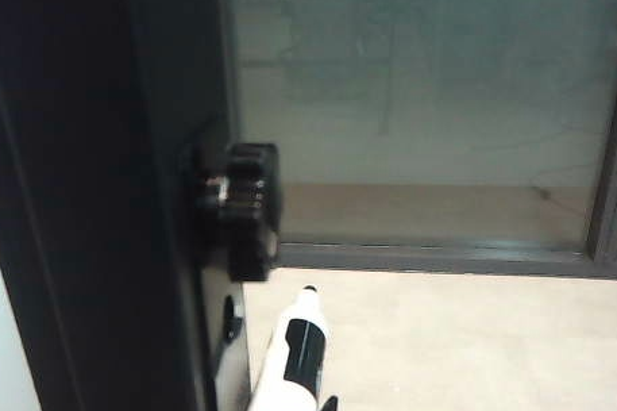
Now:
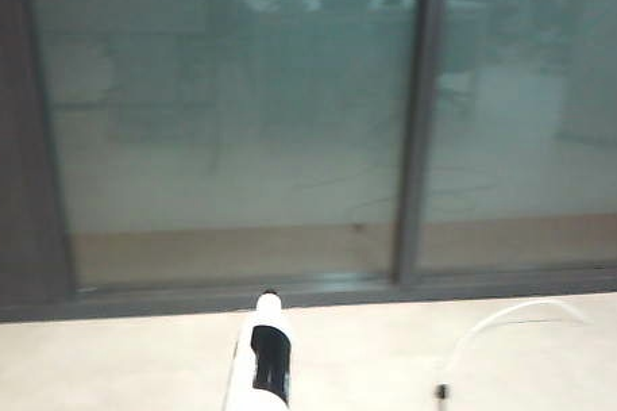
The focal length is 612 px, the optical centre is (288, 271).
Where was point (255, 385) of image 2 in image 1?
moved
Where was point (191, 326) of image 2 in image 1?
[357, 283]
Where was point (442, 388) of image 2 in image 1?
out of view
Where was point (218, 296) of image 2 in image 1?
[386, 255]
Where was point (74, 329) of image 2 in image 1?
hidden
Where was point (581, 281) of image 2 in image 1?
out of view
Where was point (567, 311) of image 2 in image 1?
out of view
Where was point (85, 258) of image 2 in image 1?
hidden
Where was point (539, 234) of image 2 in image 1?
out of view
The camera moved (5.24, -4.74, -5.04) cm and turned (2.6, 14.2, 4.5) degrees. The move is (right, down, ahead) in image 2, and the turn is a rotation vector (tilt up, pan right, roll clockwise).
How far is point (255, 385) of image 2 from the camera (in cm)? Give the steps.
In image 1: it moved, so can't triangulate
Estimated depth: about 12.6 cm
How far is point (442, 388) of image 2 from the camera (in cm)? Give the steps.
In image 1: out of view, so can't triangulate
Estimated depth: about 158.4 cm
